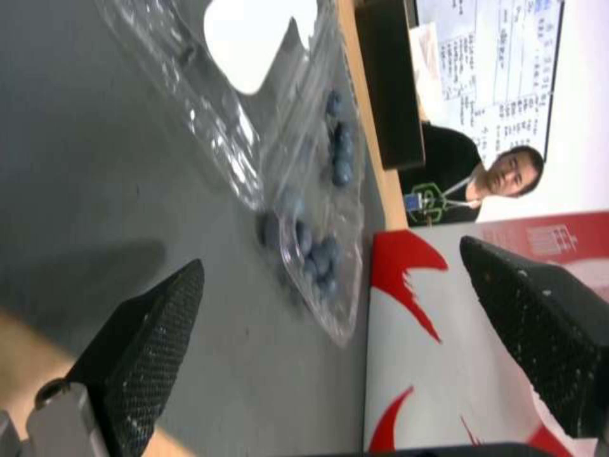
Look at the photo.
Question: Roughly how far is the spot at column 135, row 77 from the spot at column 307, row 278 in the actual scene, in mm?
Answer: 125 mm

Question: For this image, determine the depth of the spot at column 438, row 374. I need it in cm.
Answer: 31.3 cm

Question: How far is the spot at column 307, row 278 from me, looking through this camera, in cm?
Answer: 19.9 cm

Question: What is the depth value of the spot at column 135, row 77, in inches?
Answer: 4.6 in

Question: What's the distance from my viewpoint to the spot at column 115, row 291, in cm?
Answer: 10.4 cm

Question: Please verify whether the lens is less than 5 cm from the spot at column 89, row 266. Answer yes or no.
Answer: No

